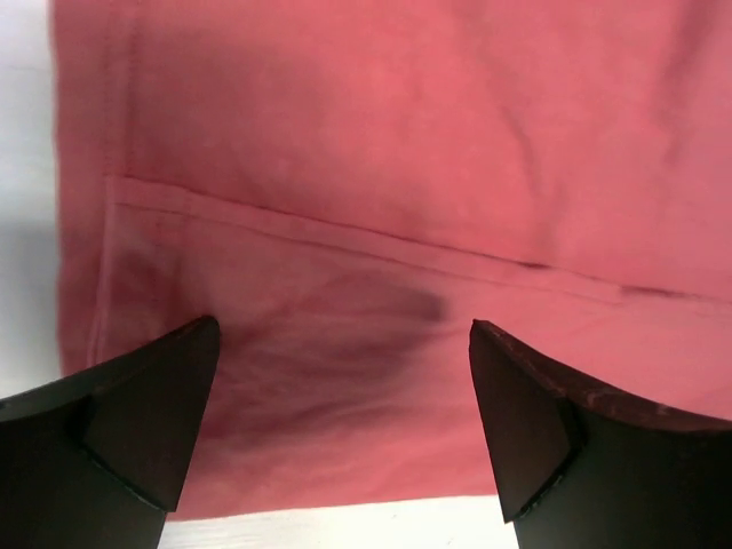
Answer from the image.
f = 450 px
Is it more than 7.1 cm from the camera to the shirt @ [400, 114]? Format: JSON
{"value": true}
Is it more than 10 cm from the camera to point [508, 268]? Format: JSON
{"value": true}
Is it more than 4 cm from the camera to point [627, 502]? Format: JSON
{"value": true}
Is it more than 6 cm from the camera to point [182, 439]? Format: JSON
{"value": true}
Is it more than 8 cm from the camera to point [187, 73]? Format: JSON
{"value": true}
